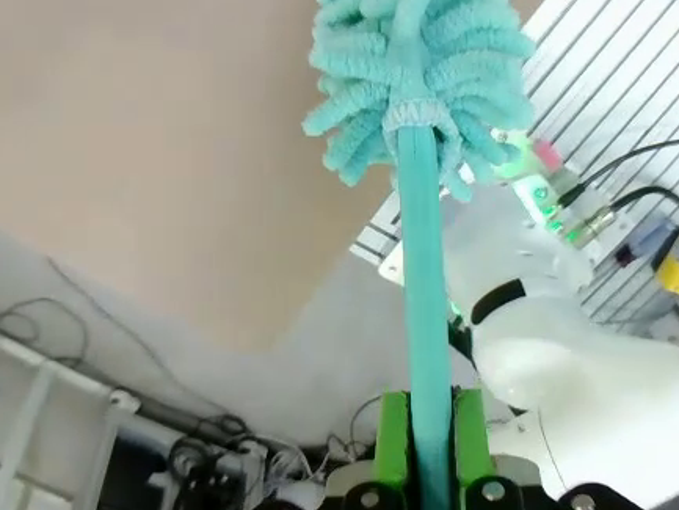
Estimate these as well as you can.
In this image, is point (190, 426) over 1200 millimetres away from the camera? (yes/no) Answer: Yes.
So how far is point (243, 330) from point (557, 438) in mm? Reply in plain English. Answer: I get 338 millimetres.
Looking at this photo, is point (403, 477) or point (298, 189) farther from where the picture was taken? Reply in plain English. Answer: That's point (298, 189).
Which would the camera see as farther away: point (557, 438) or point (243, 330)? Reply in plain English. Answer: Point (243, 330) is deeper.
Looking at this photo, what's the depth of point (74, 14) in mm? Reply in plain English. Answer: Depth: 395 millimetres.
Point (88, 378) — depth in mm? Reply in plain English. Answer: It's about 1856 millimetres away.
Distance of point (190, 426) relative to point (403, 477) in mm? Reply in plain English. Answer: 2036 millimetres or so.
